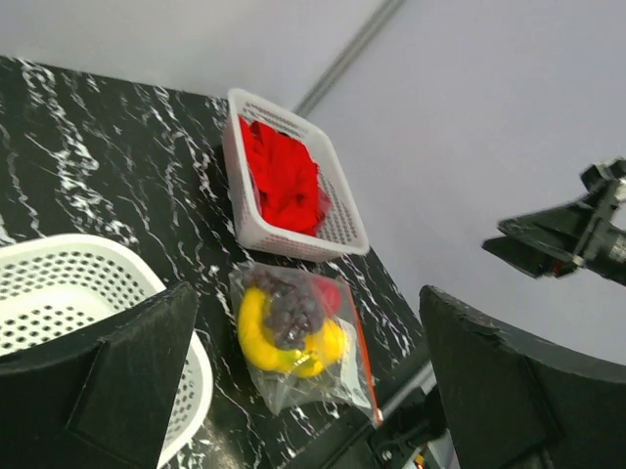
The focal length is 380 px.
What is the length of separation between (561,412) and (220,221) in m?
0.630

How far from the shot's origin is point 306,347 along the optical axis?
0.516m

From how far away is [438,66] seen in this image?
0.840m

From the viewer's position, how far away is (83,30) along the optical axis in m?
0.598

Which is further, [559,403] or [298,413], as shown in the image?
[298,413]

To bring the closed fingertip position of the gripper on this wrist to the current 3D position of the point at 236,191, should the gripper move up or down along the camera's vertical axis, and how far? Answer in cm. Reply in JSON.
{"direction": "up", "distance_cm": 9.8}

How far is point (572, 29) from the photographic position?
27.11 inches

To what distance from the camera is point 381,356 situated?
73.5 cm

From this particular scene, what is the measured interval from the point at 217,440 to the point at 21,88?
1.847 feet

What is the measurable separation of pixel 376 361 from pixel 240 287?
1.022 feet

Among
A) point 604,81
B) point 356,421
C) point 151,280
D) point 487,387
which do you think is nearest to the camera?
point 487,387

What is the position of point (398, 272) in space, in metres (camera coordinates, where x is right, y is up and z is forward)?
(0.205, -0.083, 0.931)

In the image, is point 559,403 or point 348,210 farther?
point 348,210

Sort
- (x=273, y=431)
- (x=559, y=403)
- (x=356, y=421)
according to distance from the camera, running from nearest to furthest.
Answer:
(x=559, y=403), (x=273, y=431), (x=356, y=421)

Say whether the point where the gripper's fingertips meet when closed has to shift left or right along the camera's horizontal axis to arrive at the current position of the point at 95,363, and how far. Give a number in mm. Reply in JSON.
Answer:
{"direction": "left", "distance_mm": 44}

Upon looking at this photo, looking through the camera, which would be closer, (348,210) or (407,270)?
(348,210)

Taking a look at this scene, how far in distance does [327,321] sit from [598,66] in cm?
66.0

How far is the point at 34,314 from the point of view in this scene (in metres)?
0.402

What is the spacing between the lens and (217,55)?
0.781m

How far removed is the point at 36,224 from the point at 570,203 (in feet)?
2.040

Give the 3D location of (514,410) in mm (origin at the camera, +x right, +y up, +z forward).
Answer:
(42, -36, 79)

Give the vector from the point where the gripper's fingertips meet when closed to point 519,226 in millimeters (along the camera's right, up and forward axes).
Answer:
(233, 33, 277)

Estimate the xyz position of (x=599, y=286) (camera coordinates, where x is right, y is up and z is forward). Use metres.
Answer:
(0.546, -0.094, 0.723)

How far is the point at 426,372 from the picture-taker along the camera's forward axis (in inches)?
31.34

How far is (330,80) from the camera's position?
39.38 inches

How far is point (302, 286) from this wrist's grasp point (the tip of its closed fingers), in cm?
42.4

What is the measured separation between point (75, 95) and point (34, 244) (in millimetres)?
361
